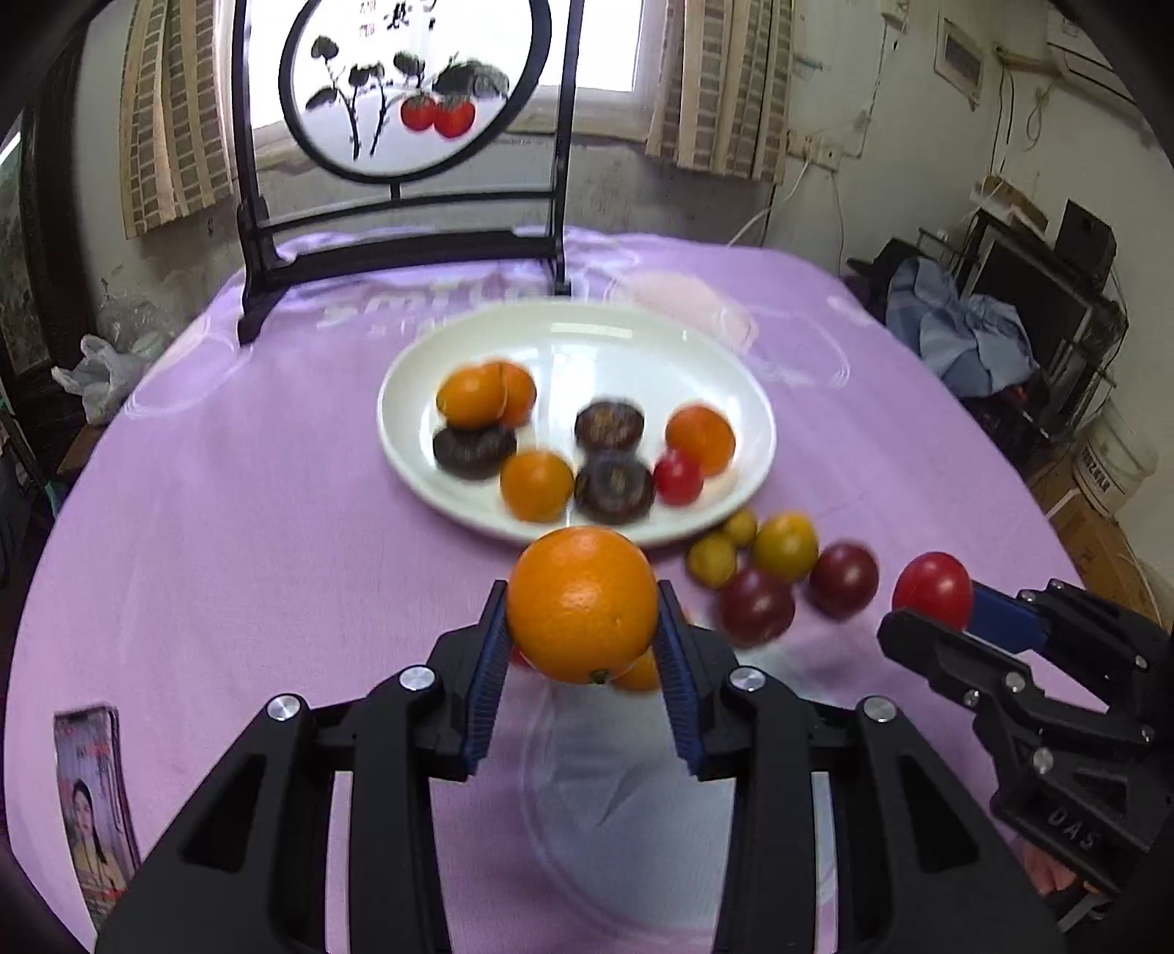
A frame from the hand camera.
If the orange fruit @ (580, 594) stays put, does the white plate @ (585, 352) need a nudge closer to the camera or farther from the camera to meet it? closer
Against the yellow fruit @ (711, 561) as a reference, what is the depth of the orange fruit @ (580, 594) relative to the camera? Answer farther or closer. closer
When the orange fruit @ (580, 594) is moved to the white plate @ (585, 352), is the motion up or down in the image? up
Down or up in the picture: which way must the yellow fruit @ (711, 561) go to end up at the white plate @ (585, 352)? up
